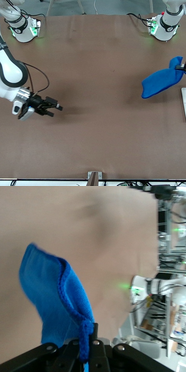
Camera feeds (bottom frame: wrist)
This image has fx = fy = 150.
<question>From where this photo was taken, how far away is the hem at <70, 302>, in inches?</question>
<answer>6.0 in.</answer>
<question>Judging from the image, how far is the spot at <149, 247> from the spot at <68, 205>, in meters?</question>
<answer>1.035 m.</answer>
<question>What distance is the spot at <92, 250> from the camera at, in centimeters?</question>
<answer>73.6 cm.</answer>
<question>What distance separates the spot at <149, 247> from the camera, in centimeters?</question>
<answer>140.9 cm.</answer>
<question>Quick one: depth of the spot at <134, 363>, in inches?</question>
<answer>3.7 in.</answer>
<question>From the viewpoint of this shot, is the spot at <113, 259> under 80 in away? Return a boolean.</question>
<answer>True</answer>
